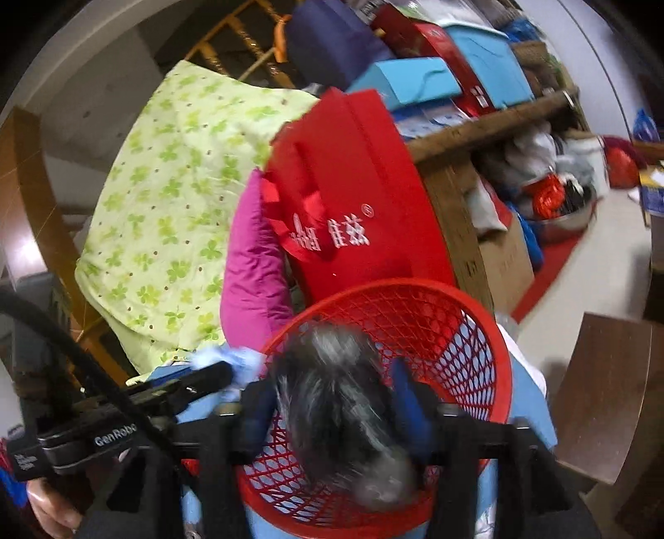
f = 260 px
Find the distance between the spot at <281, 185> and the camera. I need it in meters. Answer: approximately 0.375 meters
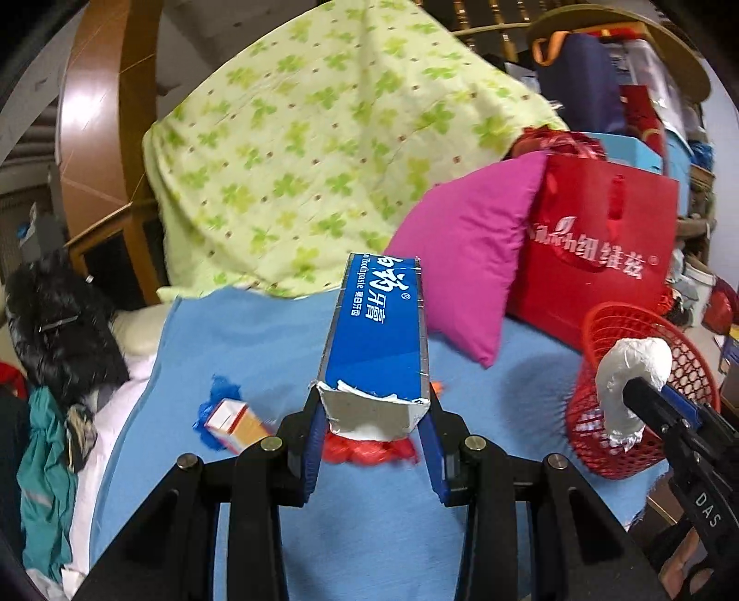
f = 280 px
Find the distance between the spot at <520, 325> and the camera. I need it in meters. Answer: approximately 0.515 meters
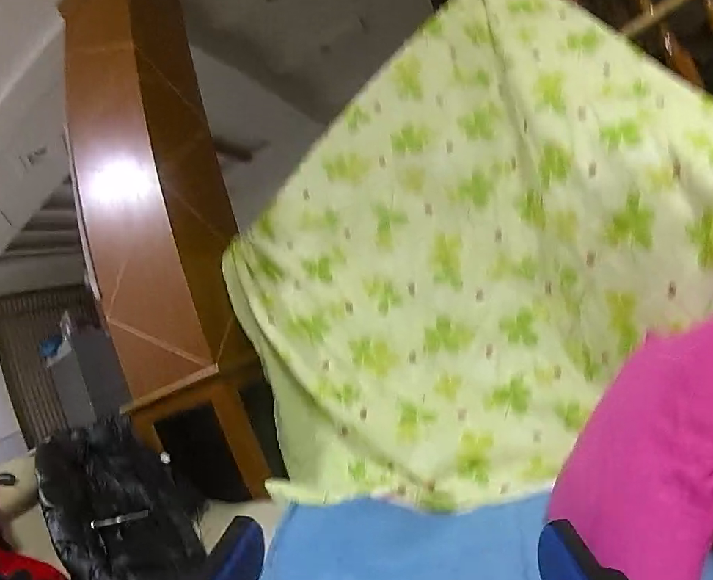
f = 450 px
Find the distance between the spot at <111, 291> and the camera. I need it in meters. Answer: approximately 1.293 meters
